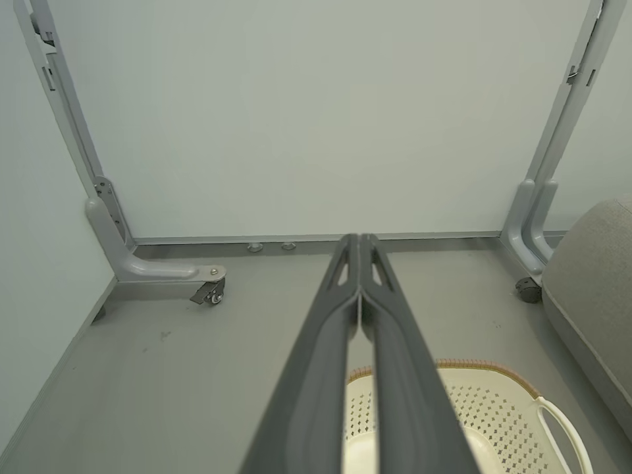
the spot at pixel (492, 247) z distance from camera (centimetres): 87.7
the spot at pixel (294, 249) to the spot at pixel (492, 247) dist (centimetres): 55.8
lens-to-spot at pixel (315, 68) distance (centimetres): 58.1
